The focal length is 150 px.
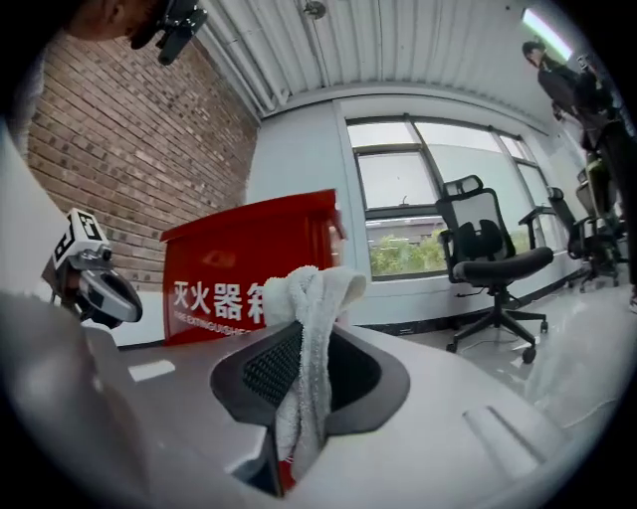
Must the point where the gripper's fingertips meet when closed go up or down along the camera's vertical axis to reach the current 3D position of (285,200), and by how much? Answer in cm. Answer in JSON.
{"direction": "up", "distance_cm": 10.8}

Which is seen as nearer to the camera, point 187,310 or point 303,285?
point 303,285

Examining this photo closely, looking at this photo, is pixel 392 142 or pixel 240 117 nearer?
pixel 240 117

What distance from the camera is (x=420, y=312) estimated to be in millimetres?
896

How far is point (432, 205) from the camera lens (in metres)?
1.28

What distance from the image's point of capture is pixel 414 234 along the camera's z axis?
1.34 meters

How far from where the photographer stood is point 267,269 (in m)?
0.16

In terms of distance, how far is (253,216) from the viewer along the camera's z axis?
0.17 meters

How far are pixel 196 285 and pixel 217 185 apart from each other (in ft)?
4.20

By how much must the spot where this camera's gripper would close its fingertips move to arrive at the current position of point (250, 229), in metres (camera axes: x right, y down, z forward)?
(-0.073, -0.078, 0.066)

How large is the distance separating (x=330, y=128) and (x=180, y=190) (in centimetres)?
158.1

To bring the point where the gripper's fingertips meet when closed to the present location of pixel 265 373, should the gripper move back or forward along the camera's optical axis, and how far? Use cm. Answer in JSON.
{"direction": "back", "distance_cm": 4.4}

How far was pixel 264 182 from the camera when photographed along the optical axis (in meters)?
1.47

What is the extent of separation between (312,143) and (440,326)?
2.03 m

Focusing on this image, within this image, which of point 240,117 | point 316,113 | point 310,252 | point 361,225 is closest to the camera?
point 310,252

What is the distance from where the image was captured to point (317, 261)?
0.15 metres

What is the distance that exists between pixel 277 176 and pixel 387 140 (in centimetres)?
148.0

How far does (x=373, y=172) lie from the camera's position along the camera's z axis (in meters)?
1.51

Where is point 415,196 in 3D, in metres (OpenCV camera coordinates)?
(1.038, -0.562, 1.362)

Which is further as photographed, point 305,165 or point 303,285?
point 305,165

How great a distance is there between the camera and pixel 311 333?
0.307 feet

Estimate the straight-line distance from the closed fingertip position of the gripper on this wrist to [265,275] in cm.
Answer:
7.4

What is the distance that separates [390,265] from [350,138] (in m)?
1.68

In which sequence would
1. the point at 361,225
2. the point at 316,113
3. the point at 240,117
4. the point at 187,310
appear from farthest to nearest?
the point at 316,113 → the point at 240,117 → the point at 361,225 → the point at 187,310

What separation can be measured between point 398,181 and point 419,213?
1.361 feet

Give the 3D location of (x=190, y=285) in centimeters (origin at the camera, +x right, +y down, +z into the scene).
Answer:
(-19.2, 5.5, 18.8)

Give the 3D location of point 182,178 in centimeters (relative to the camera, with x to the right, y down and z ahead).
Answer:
(-91.7, -49.1, 77.0)
